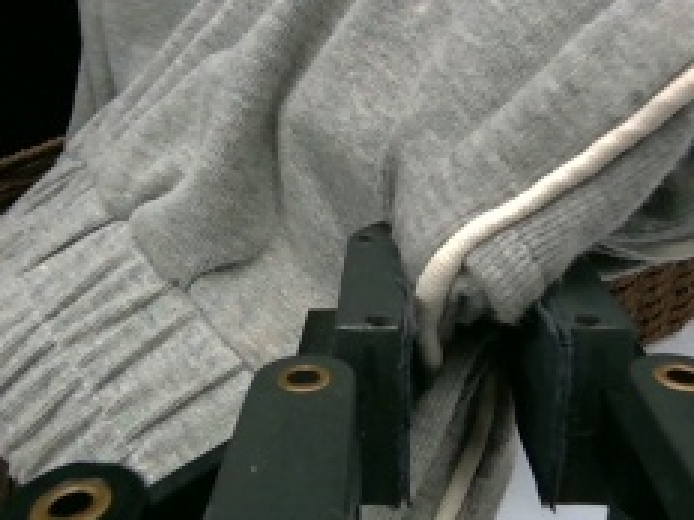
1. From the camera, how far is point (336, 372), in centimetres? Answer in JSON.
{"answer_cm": 6.9}
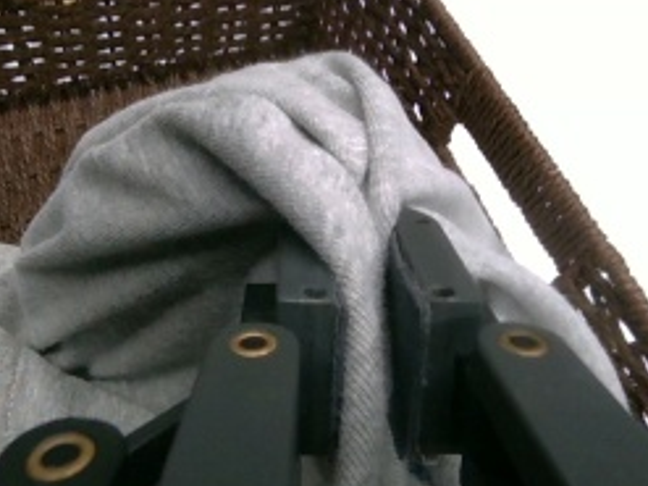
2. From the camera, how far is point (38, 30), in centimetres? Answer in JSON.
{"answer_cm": 28.2}
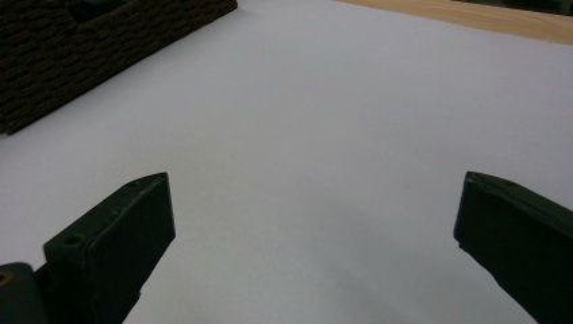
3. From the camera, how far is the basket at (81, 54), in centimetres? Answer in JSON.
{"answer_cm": 36.9}
